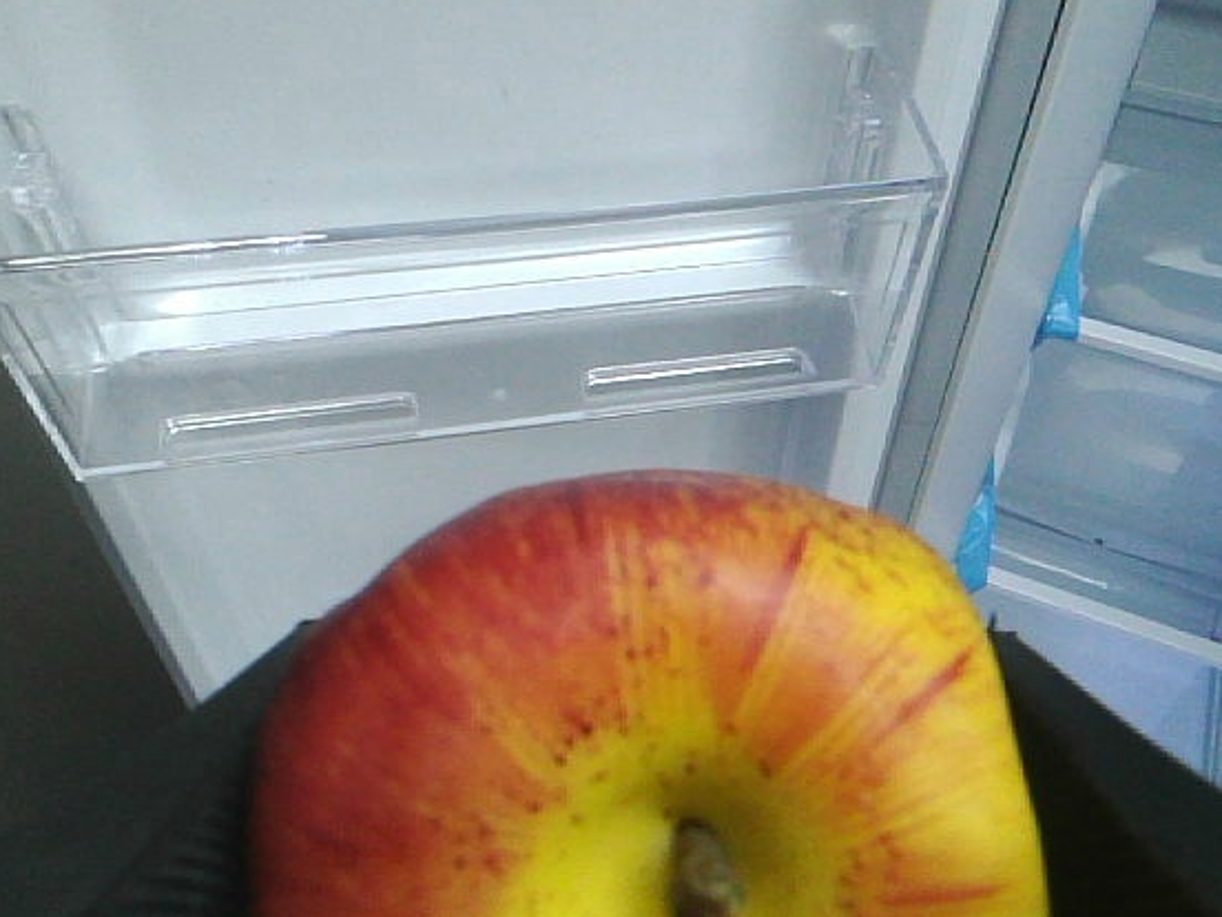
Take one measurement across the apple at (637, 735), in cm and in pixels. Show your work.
Real span ~ 6.2 cm
Endpoints: (262, 735), (1012, 735)
Span in the image = 1012 - 262 = 750 px
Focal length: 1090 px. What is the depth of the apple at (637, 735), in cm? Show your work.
Distance from the camera = focal length * real span / span in the image = 1090 * 6.2 / 750 = 9.0 cm
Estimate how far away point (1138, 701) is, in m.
1.25
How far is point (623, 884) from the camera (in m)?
0.09
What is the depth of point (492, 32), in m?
0.35
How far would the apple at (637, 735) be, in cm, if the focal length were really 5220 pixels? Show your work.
Distance from the camera = focal length * real span / span in the image = 5220 * 6.2 / 750 = 43.2 cm
